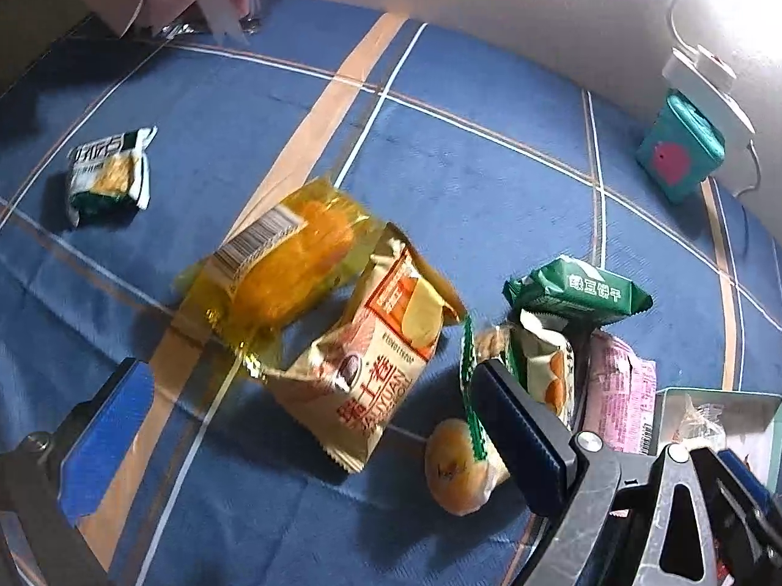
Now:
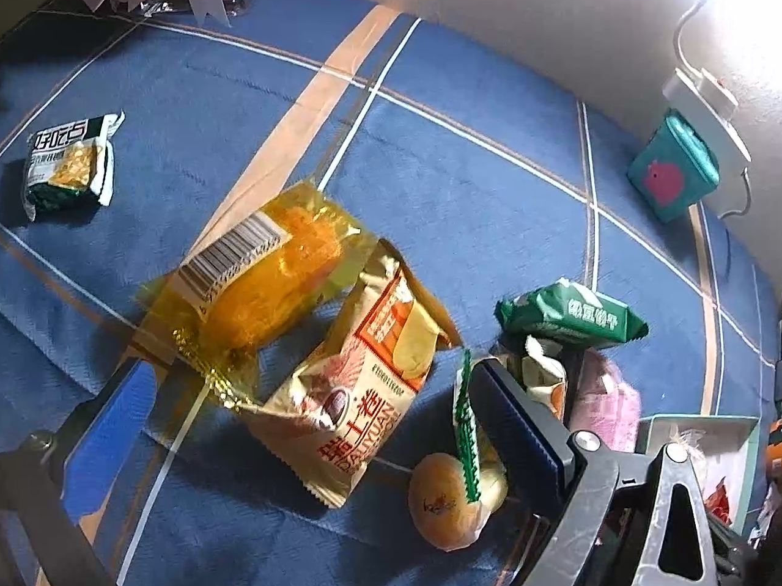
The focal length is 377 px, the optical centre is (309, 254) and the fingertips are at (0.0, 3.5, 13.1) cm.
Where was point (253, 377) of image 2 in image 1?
[278, 349]
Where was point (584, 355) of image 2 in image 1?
[592, 335]
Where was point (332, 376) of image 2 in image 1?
[345, 343]
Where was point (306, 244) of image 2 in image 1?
[320, 229]
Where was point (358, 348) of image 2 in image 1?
[368, 317]
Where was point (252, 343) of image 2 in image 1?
[276, 318]
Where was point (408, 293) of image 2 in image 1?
[413, 270]
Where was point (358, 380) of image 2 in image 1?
[370, 346]
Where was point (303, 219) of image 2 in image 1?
[318, 209]
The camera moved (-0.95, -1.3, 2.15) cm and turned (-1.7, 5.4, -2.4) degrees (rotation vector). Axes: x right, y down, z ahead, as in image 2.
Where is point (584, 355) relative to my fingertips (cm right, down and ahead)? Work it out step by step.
Match in image 1: (592, 335)
Lens distortion: significant, but it mostly cancels in the depth
With the camera's turn undone = (592, 335) rotated by (1.7, -5.4, 2.4) degrees = (535, 329)
Shift in x = 535 - 584 = -49 px
Pixels from centre = 535 - 309 = 226 px
Depth = (focal length · move right - pixels from centre · move ahead) / shift = (377 · (-0.95) - 226 · 2.15) / (-49) = (-358.15 - 485.9) / (-49) = -844.05 / (-49) = 17.2 cm
Right of the camera ≈ 16.2 cm
Down from the camera ≈ 6.0 cm
From the fingertips = (right, down, depth) - fingertips = (16.2, 6.0, 17.2) - (0.0, 3.5, 13.1) = (16.2, 2.5, 4.1) cm
Between the fingers? no
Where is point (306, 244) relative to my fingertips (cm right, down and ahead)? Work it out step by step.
Match in image 1: (320, 229)
Lens distortion: small
With the camera's turn undone = (320, 229) rotated by (1.7, -5.4, 2.4) degrees = (286, 217)
Shift in y = 217 - 244 = -27 px
Pixels from centre = 217 - 254 = -37 px
Depth = (focal length · move down - pixels from centre · move ahead) / shift = (377 · (-1.3) - (-37) · 2.15) / (-27) = (-490.1 - (-79.55)) / (-27) = -410.55 / (-27) = 15.2 cm
Right of the camera = (x - centre x) · depth / focal length = (306 - 309) · 15.2 / 377 = -0.1 cm
Down from the camera = (y - centre y) · depth / focal length = (244 - 254) · 15.2 / 377 = -0.4 cm
From the fingertips = (right, down, depth) - fingertips = (-0.1, -0.4, 15.2) - (0.0, 3.5, 13.1) = (-0.1, -3.9, 2.1) cm
Between the fingers? no
